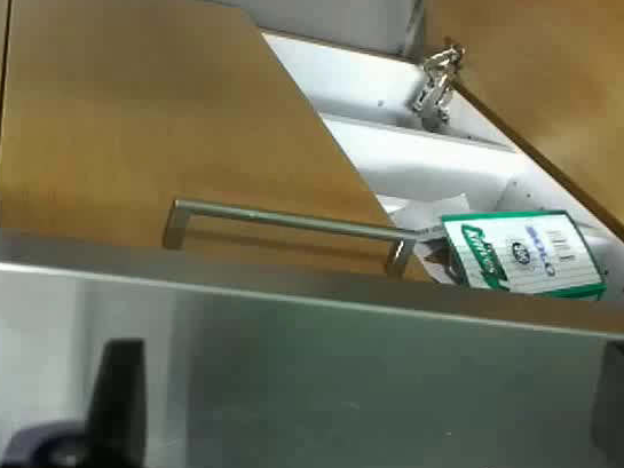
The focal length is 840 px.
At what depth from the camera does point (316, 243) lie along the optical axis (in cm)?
56.3

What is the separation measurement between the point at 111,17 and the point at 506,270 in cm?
52.9

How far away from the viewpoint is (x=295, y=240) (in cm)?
55.6

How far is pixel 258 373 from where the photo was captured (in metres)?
0.482

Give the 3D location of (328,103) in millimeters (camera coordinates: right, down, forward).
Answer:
(20, -185, 1216)

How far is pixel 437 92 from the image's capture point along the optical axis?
45.62 inches

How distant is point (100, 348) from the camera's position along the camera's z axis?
17.33 inches

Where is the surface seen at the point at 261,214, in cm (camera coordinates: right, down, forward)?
(-3.3, -1.2, 54.0)

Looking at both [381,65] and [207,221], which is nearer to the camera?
[207,221]

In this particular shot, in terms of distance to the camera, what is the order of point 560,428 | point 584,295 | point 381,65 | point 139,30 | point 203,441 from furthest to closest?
point 381,65 → point 139,30 → point 584,295 → point 560,428 → point 203,441

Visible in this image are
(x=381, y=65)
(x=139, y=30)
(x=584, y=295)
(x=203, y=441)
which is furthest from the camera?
(x=381, y=65)

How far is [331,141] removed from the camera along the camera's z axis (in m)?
0.784

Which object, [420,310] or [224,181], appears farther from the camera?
[224,181]

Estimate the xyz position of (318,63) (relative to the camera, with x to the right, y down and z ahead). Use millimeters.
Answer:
(7, -235, 1185)

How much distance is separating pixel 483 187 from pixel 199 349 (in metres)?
0.630

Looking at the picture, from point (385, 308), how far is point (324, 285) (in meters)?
0.037

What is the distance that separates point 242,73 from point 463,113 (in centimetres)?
35.4

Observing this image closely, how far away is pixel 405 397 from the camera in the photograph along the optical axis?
524mm

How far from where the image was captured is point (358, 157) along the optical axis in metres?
0.963

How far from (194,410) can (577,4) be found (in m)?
0.587

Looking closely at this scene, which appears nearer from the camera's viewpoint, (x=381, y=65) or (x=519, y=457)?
(x=519, y=457)

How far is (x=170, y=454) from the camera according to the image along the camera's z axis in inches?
19.37

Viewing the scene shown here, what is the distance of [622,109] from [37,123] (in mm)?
522
